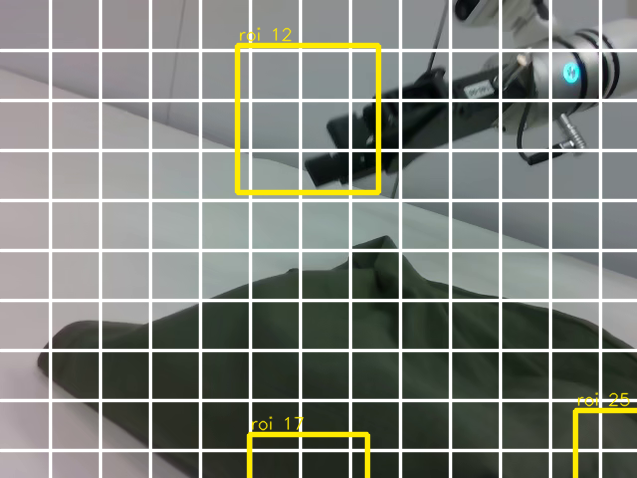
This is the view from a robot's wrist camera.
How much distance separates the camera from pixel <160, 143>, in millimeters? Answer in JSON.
{"result_mm": 823}

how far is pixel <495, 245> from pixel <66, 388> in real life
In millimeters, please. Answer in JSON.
{"result_mm": 548}

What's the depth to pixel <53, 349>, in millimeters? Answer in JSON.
{"result_mm": 296}

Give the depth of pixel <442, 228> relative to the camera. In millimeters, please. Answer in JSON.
{"result_mm": 732}

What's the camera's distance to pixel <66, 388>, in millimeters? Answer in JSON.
{"result_mm": 282}

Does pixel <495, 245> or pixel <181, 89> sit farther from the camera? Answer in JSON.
{"result": "pixel <181, 89>"}

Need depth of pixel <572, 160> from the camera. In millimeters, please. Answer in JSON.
{"result_mm": 766}

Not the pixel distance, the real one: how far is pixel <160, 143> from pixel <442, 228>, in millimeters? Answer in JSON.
{"result_mm": 391}

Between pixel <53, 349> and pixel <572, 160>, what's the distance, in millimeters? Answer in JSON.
{"result_mm": 669}

